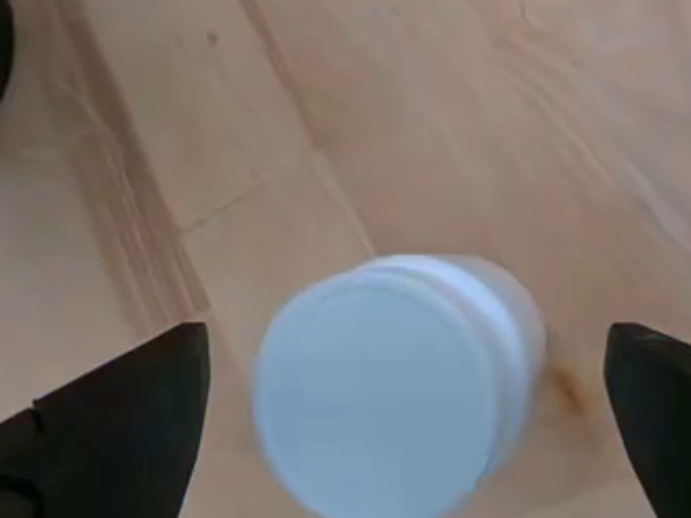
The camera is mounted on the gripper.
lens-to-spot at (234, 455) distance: 7 inches
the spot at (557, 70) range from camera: 6 inches
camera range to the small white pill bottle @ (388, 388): 4 inches
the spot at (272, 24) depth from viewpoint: 7 inches
